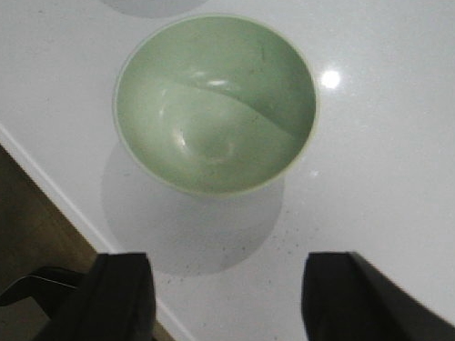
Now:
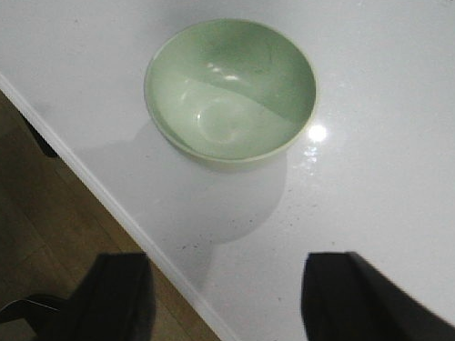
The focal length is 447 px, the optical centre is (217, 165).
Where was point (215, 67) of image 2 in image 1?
[198, 71]
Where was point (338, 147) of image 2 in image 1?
[344, 157]
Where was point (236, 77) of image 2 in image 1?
[224, 81]
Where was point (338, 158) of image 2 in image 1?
[343, 171]
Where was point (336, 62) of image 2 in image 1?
[342, 50]
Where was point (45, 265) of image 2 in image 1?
[51, 236]
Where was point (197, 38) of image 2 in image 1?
[176, 39]
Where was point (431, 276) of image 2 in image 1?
[447, 310]
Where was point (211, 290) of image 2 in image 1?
[200, 331]
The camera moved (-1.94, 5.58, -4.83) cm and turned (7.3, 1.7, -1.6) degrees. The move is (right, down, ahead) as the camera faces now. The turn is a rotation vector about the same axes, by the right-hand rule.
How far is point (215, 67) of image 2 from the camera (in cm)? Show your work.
Same point in image 1: (198, 71)
Lens distortion: small
With the camera's turn undone = (198, 71) rotated by (-7.3, -1.7, 1.6) degrees = (187, 128)
Disparity in y = 128 - 67 = 61 px
Pixels from centre = 128 - 165 = -37 px
Depth = (focal length · move down - pixels from centre · move ahead) / disparity = (447 · 5.58 - (-37) · (-4.83)) / 61 = (2494.26 - 178.71) / 61 = 2315.55 / 61 = 38.0 cm
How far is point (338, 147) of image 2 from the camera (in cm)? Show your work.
Same point in image 1: (344, 157)
Lens distortion: small
With the camera's turn undone = (344, 157) rotated by (-7.3, -1.7, 1.6) degrees = (330, 217)
Disparity in y = 217 - 147 = 70 px
Pixels from centre = 217 - 165 = 52 px
Depth = (focal length · move down - pixels from centre · move ahead) / disparity = (447 · 5.58 - 52 · (-4.83)) / 70 = (2494.26 - (-251.16)) / 70 = 2745.42 / 70 = 39.2 cm
